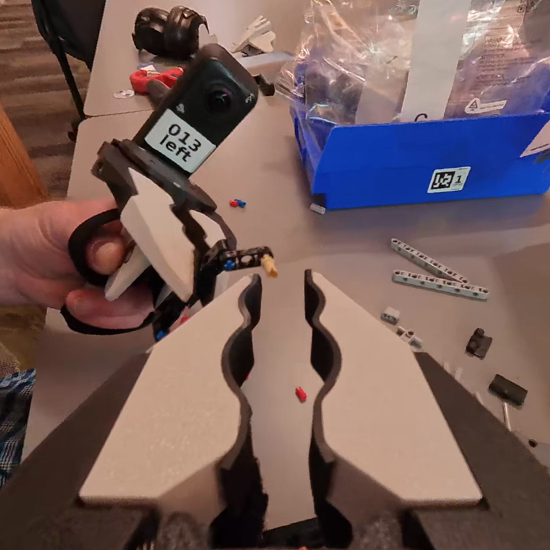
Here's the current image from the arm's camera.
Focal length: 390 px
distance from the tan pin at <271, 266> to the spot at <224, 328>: 6.8 cm
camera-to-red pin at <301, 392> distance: 29.0 cm
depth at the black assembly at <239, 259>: 16.7 cm
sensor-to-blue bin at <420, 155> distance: 41.1 cm
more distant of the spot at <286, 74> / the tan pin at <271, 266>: the spot at <286, 74>
